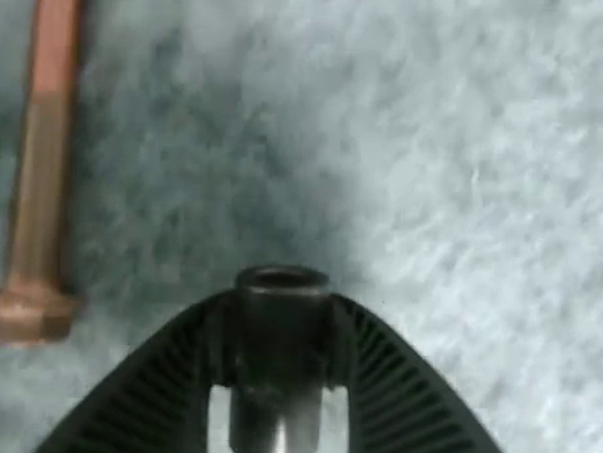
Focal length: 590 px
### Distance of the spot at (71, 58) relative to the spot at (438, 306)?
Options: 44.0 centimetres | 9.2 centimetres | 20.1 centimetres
9.2 centimetres

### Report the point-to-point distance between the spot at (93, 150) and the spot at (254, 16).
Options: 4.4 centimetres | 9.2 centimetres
4.4 centimetres

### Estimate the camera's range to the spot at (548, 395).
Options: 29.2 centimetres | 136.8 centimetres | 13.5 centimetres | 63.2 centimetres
13.5 centimetres

